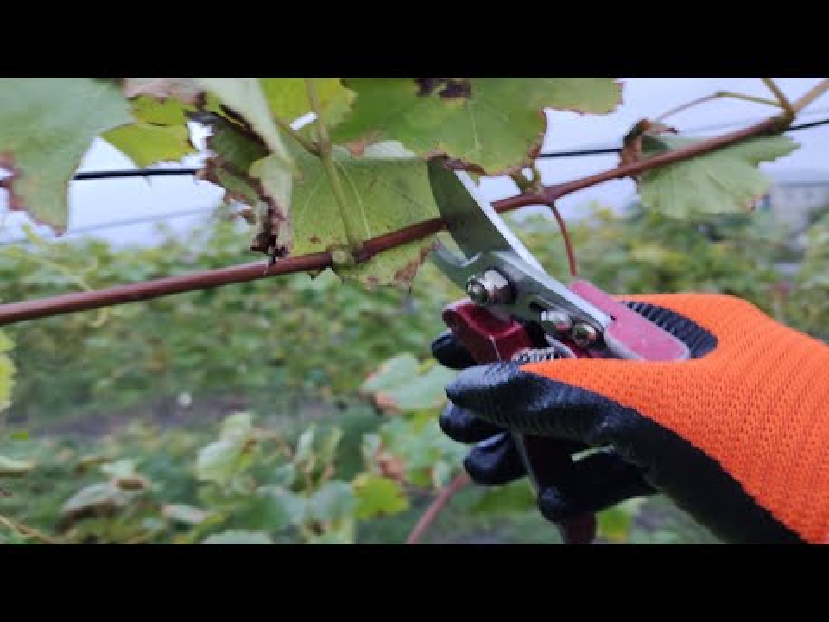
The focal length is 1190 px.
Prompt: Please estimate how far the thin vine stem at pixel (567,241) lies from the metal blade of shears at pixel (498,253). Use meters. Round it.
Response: about 0.05 m

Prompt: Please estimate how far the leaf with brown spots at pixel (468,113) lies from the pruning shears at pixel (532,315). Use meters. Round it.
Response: about 0.12 m

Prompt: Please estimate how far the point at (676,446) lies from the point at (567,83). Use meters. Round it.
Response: about 0.16 m

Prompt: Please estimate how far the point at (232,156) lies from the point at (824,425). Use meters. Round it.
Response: about 0.29 m

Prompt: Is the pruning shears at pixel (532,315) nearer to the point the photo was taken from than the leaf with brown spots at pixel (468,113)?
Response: no

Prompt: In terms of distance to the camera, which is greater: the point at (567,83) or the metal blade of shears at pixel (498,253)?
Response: the metal blade of shears at pixel (498,253)

